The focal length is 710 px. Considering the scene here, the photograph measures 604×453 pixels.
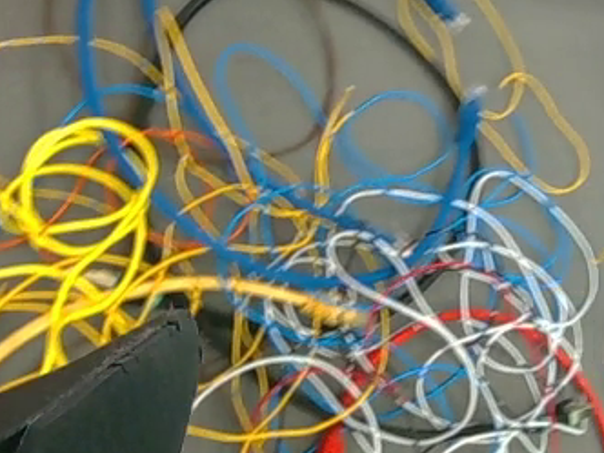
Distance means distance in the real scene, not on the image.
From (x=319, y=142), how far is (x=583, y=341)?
216mm

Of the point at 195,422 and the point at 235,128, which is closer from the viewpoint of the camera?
the point at 195,422

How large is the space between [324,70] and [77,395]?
36.9 cm

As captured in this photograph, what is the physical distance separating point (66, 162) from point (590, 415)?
0.34 m

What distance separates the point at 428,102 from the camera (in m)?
0.47

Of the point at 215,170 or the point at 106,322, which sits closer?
the point at 106,322

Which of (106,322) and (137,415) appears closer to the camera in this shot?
(137,415)

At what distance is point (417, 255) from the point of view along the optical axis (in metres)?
0.40

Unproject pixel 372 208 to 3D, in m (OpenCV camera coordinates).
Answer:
(0.042, -0.011, 0.419)

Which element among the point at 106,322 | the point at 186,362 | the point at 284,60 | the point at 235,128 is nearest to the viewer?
the point at 186,362

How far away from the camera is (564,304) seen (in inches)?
17.46

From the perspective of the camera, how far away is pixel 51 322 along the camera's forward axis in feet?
0.96

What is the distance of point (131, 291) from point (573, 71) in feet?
1.33

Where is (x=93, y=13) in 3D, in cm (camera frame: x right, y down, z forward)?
(-10.9, -11.3, 39.4)

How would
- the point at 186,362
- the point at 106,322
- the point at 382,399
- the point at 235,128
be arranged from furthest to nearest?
the point at 235,128 → the point at 382,399 → the point at 106,322 → the point at 186,362

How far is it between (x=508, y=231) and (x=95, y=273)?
0.26m

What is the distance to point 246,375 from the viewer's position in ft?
1.13

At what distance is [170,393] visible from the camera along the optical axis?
5.33 inches

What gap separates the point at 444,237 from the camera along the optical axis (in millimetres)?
427

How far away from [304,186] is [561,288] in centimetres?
18.9

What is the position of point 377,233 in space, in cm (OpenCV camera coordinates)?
(4.2, 0.4, 38.5)

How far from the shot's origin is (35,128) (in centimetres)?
35.8

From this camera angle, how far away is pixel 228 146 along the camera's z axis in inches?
15.14
